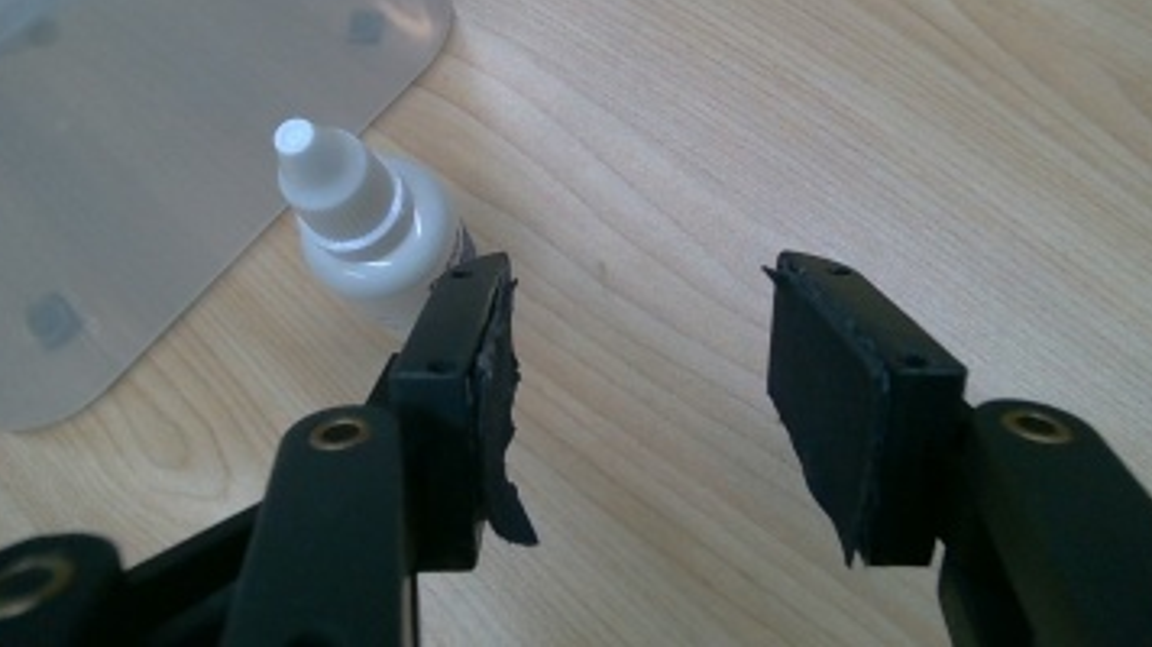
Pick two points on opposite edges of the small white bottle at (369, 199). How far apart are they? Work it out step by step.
Actual size ~ 2.6 cm
Edges: (312, 263), (406, 160)
Apparent size = sqrt((406 - 312)**2 + (263 - 160)**2) = 139 px
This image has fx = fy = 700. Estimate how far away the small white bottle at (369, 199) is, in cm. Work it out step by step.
Distance from the camera = focal length * actual size / apparent size = 700 * 2.6 / 139 = 13.1 cm
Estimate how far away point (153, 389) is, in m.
0.18
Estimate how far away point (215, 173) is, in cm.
16.5
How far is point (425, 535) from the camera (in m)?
0.07
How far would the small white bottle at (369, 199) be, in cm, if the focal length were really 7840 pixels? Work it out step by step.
Distance from the camera = focal length * actual size / apparent size = 7840 * 2.6 / 139 = 146.6 cm
